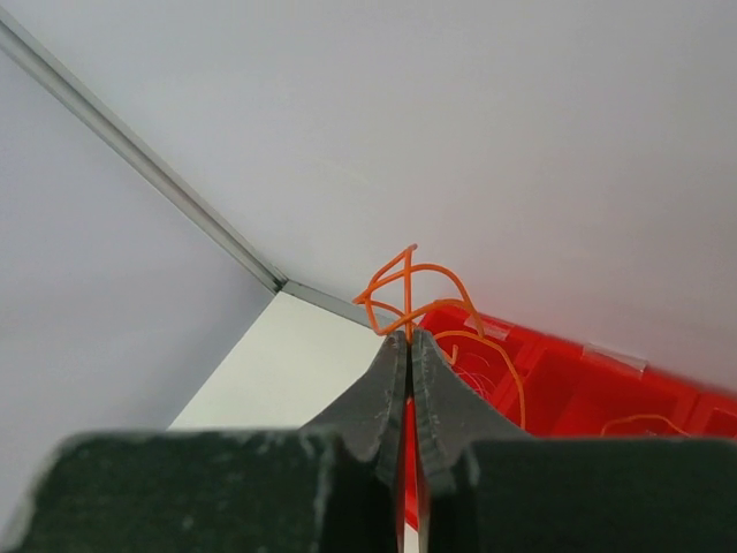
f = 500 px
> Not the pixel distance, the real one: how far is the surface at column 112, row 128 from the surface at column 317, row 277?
31.7 centimeters
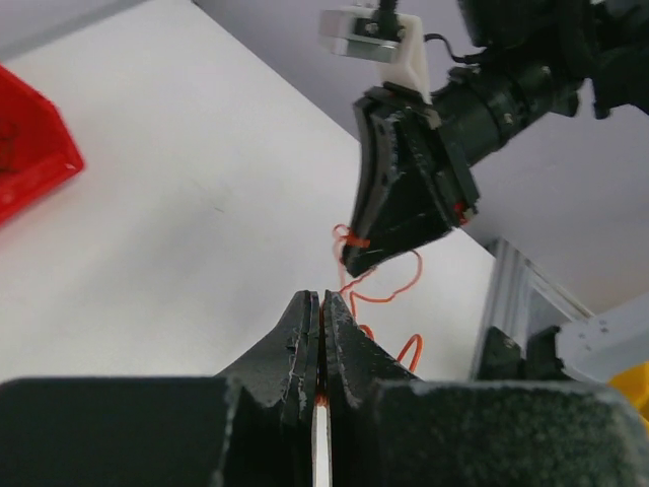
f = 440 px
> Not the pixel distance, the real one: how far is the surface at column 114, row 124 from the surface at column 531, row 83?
45.4 centimeters
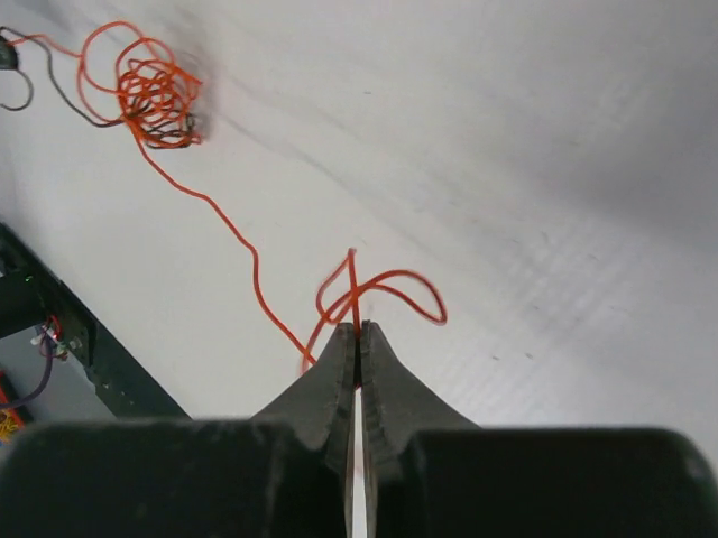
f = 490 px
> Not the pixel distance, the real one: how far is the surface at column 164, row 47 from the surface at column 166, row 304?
19.3 centimeters
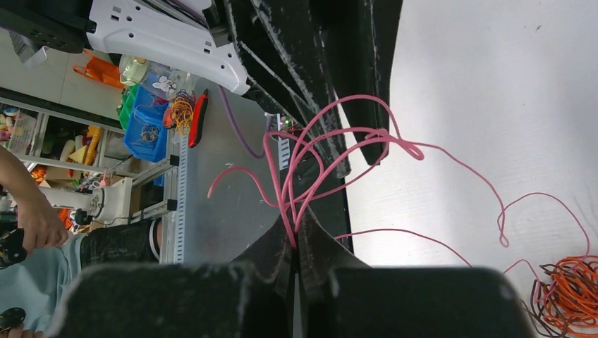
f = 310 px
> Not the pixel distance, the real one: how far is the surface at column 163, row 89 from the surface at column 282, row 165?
45.3 centimeters
